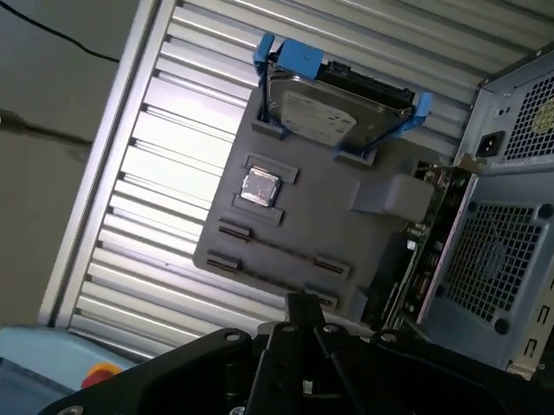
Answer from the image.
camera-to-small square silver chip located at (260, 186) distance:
35.4 cm.
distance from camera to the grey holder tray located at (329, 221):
36.7 cm.
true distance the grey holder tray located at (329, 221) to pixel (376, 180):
6.8 cm.
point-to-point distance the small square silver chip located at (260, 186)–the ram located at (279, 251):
7.2 cm.
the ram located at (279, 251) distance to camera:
36.5 cm.
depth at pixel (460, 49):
37.1 cm.
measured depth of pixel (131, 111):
36.6 cm.
